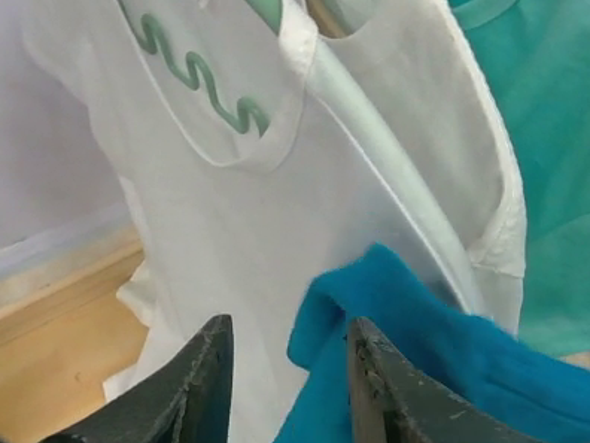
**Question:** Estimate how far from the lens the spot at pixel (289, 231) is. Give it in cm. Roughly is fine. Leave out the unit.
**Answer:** 32

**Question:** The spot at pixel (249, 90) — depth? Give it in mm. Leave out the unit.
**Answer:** 284

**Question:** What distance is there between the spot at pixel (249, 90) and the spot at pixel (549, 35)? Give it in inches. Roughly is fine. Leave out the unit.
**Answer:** 6

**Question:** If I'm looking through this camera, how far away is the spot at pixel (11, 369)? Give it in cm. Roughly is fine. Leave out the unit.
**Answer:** 66

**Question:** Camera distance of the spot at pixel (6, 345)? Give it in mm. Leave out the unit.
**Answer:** 673

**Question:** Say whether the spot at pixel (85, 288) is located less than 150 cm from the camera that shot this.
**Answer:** Yes.

